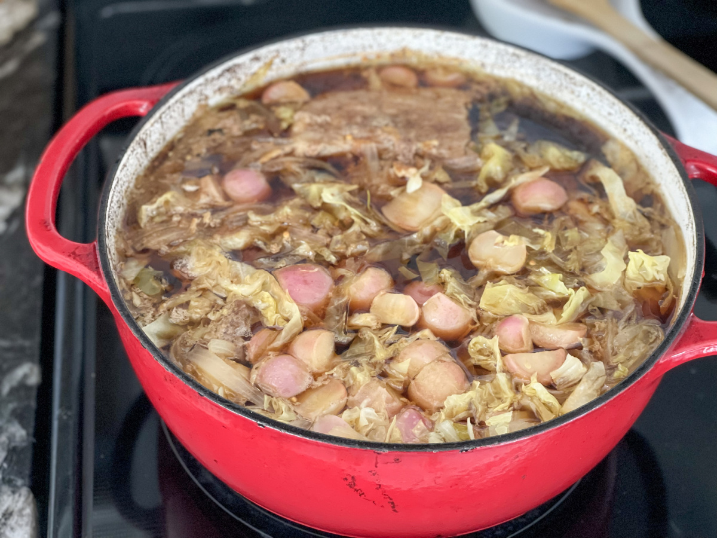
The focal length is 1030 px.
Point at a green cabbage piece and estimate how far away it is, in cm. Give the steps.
Position in the image: (246, 288)
Endpoints: (190, 251), (302, 327)
Size in the image = sqrt((302 - 190)^2 + (327 - 251)^2) = 135 px
Actual size ≈ 6.3 cm
Depth = focal length * actual size / size in the image = 1030 * 6.3 / 135 = 48.1 cm
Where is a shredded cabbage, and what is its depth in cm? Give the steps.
Position in the image: (509, 300)
Endpoints: (481, 296), (545, 305)
Size in the image = sqrt((545 - 481)^2 + (305 - 296)^2) = 65 px
Actual size ≈ 3.0 cm
Depth = focal length * actual size / size in the image = 1030 * 3.0 / 65 = 47.5 cm
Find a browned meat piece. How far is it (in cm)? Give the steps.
Position in the image: (384, 123)
Endpoints: (293, 126), (467, 121)
Size in the image = sqrt((467 - 293)^2 + (126 - 121)^2) = 174 px
Actual size ≈ 9.7 cm
Depth = focal length * actual size / size in the image = 1030 * 9.7 / 174 = 57.4 cm
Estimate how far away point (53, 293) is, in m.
0.596
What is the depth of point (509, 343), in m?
0.462
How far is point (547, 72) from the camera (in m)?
0.569
